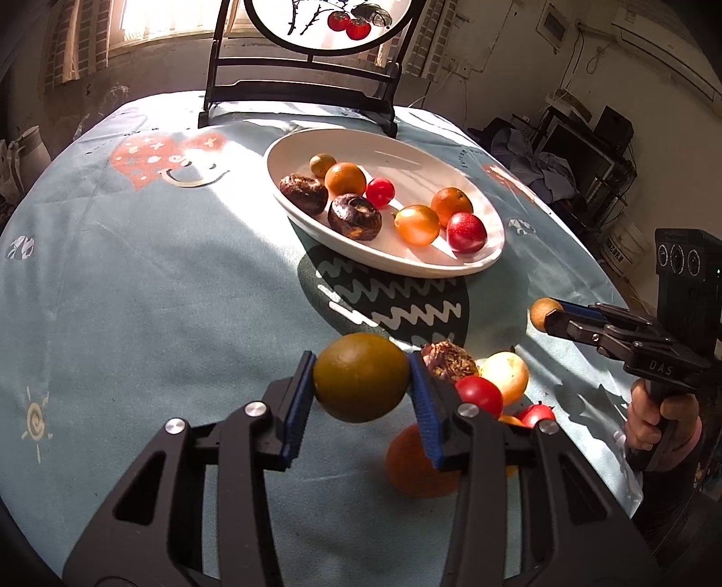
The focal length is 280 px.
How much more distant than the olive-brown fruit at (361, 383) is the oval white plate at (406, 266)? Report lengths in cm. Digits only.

8.7

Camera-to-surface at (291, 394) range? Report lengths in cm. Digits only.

8.7

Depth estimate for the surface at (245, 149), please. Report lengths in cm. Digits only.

28.8

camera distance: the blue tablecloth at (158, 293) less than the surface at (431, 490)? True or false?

false

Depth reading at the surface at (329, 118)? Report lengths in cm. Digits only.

45.3

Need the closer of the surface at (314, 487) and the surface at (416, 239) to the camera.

surface at (314, 487)

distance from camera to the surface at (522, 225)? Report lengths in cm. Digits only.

34.0

